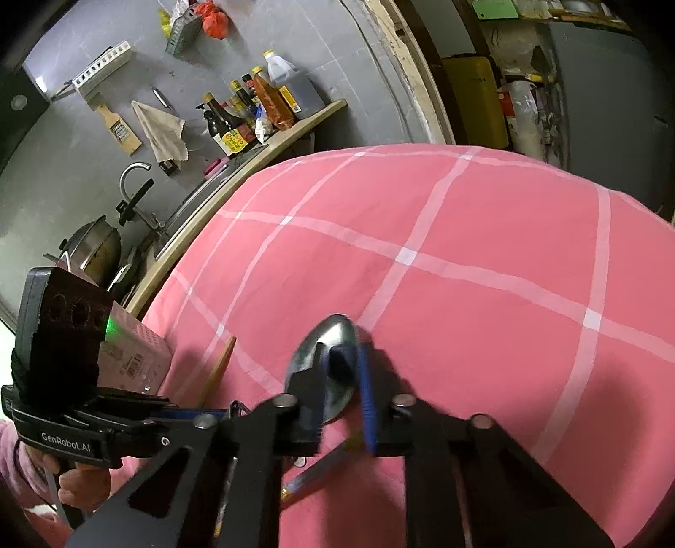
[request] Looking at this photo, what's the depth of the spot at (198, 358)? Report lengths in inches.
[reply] The camera is 7.2 in from the spot at (198, 358).
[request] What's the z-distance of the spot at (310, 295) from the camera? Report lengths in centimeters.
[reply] Approximately 15.4 cm.
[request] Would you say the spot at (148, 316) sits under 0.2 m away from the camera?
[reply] Nope.
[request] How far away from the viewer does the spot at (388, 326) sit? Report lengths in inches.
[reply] Roughly 4.8 in.
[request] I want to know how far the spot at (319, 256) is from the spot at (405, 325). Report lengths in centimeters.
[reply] 7.3 cm or so.
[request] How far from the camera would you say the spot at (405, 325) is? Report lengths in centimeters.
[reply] Maybe 11.8 cm.
